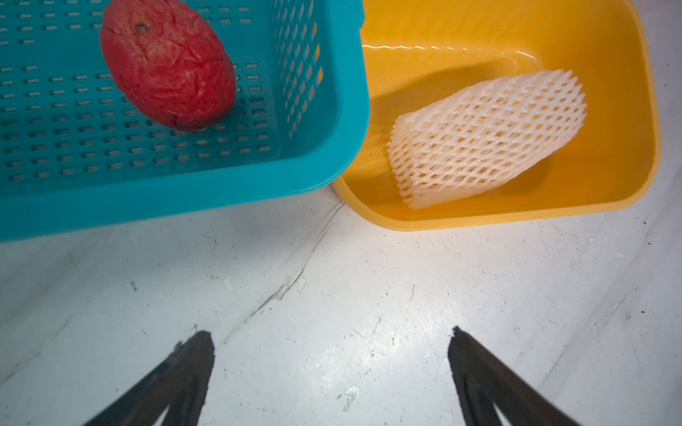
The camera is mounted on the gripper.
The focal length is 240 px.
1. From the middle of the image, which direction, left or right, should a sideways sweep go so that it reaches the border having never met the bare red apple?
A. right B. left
A
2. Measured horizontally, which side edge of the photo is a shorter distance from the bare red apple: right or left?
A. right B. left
B
